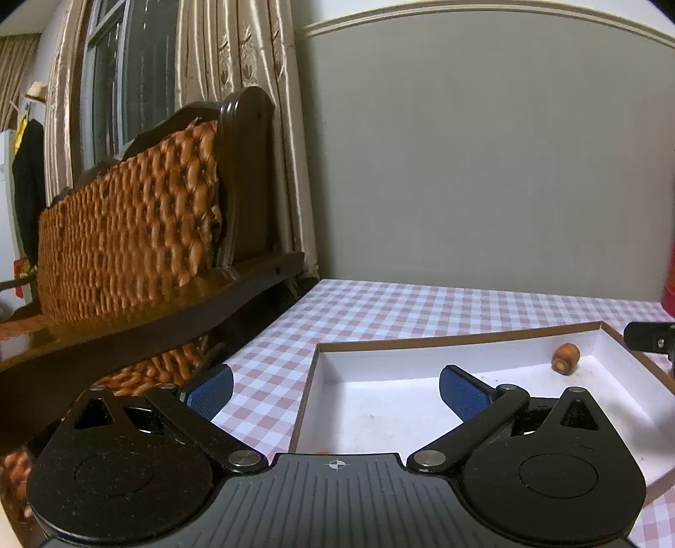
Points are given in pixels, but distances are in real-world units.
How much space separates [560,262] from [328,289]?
0.439 metres

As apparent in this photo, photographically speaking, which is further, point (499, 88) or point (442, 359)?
point (499, 88)

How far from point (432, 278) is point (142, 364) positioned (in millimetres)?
662

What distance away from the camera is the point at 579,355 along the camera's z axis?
0.254 meters

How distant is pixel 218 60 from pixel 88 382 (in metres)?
0.660

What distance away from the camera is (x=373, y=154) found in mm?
555

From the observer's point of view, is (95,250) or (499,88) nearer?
(499,88)

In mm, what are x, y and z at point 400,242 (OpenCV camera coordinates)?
(120, -94, 594)

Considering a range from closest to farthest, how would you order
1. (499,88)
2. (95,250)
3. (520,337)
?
(520,337), (499,88), (95,250)

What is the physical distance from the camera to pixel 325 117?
56.5cm

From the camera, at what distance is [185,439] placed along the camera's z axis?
0.068 meters

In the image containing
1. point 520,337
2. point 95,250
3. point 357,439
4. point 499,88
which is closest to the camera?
point 357,439

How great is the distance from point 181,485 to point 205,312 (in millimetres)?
360

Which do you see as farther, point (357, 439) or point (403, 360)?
point (403, 360)

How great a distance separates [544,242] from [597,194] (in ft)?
0.472

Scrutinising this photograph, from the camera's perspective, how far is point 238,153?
0.490m

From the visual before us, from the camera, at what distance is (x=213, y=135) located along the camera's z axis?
0.485 m

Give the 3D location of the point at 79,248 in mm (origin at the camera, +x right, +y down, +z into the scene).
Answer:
(-847, -139, 773)

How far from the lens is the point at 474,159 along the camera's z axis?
482 mm

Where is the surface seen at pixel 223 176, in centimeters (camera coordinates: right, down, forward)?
(-19.7, -19.6, 49.4)

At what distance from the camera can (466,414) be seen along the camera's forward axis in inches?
4.25

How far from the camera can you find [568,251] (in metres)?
0.456

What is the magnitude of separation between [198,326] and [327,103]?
48.3 cm
